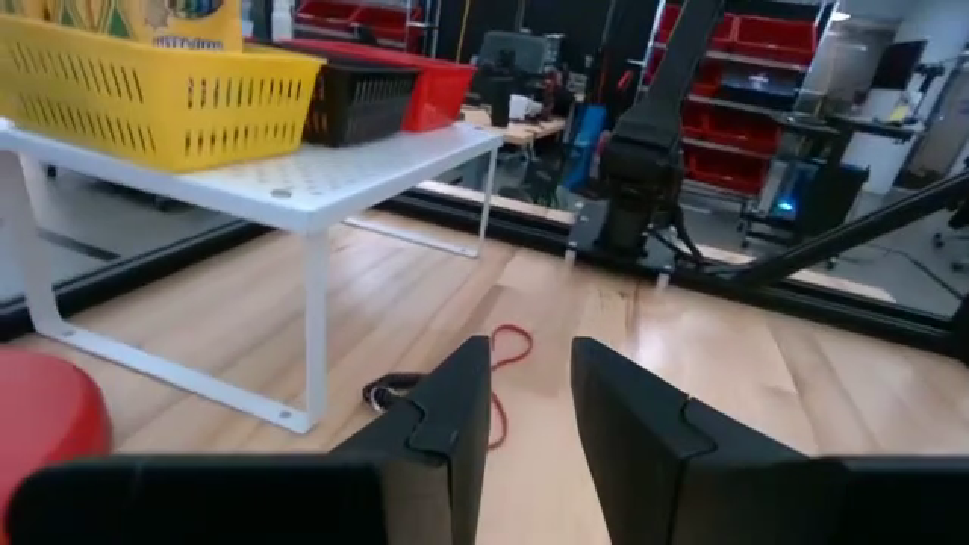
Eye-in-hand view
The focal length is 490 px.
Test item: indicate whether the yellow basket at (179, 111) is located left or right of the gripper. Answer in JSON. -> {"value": "left"}
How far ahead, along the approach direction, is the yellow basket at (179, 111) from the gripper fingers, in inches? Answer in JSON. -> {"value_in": 5.6}
